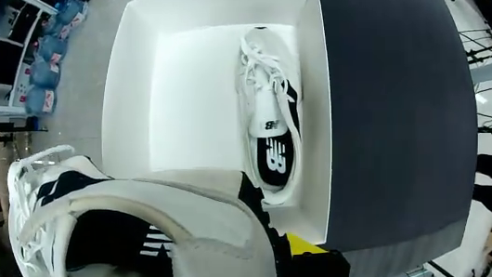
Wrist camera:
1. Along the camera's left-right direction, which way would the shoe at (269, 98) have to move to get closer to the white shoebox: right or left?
Left.
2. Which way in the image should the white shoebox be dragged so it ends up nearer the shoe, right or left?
Right.
